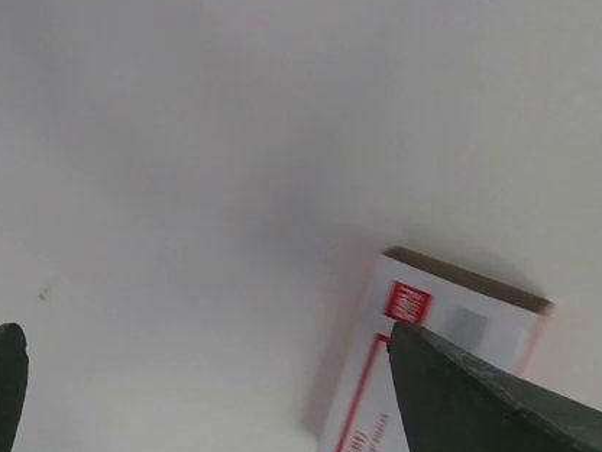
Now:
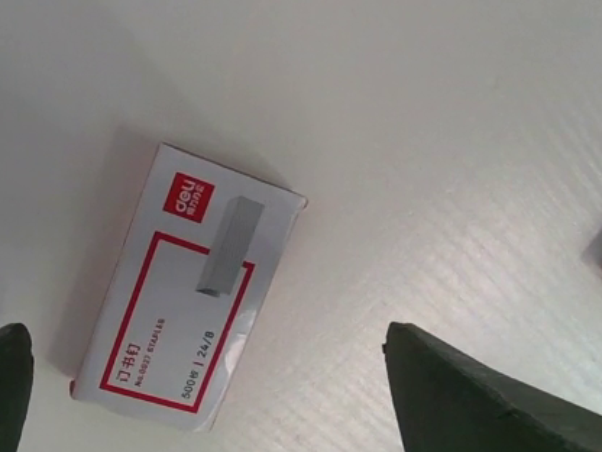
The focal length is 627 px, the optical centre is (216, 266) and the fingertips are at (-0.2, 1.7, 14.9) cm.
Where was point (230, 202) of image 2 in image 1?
[450, 311]
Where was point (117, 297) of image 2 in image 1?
[344, 389]
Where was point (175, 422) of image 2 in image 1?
out of view
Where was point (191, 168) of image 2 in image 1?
[409, 278]
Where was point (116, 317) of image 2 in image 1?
[344, 406]
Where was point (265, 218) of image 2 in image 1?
[491, 331]
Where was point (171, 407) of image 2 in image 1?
out of view
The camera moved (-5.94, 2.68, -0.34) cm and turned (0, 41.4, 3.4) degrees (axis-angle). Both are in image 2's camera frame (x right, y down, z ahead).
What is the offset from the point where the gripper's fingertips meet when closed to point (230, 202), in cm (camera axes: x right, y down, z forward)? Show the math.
Same point in image 1: (450, 311)
Lens distortion: small
Corrected for the turn = (450, 311) rotated by (0, -41.4, -3.4) degrees = (-21, 311)
Disparity in x = -21 − 230 = -251 px
Pixels from centre = -21 − 216 = -237 px
Depth = (focal length × move right − pixels from centre × move ahead) / disparity = (627 × (-5.94) − (-237) × (-0.34)) / (-251) = (-3724.38 − 80.58) / (-251) = -3804.96 / (-251) = 15.2 cm
Right of the camera = (x − centre x) × depth / focal length = (230 − 216) × 15.2 / 627 = 0.3 cm
Down from the camera = (y − centre y) × depth / focal length = (202 − 266) × 15.2 / 627 = -1.6 cm
From the fingertips = (right, down, depth) − fingertips = (0.3, -1.6, 15.2) − (-0.2, 1.7, 14.9) = (0.5, -3.3, 0.3) cm
Is that point where the fingertips would close? no
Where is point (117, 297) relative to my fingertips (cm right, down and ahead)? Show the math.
Same point in image 1: (344, 389)
Lens distortion: small
Corrected for the turn = (344, 389) rotated by (0, -41.4, -3.4) degrees = (-135, 411)
Disparity in x = -135 − 117 = -252 px
Pixels from centre = -135 − 216 = -351 px
Depth = (focal length × move right − pixels from centre × move ahead) / disparity = (627 × (-5.94) − (-351) × (-0.34)) / (-252) = (-3724.38 − 119.34) / (-252) = -3843.72 / (-252) = 15.3 cm
Right of the camera = (x − centre x) × depth / focal length = (117 − 216) × 15.3 / 627 = -2.4 cm
Down from the camera = (y − centre y) × depth / focal length = (297 − 266) × 15.3 / 627 = 0.8 cm
From the fingertips = (right, down, depth) − fingertips = (-2.4, 0.8, 15.3) − (-0.2, 1.7, 14.9) = (-2.2, -0.9, 0.4) cm
Is that point where the fingertips would close? maybe
